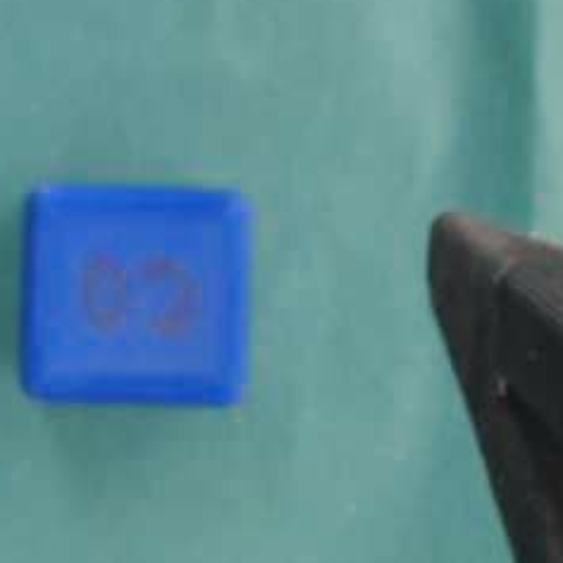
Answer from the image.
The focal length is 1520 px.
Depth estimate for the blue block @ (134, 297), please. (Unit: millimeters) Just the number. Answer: 259
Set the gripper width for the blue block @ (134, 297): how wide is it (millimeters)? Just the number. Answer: 39
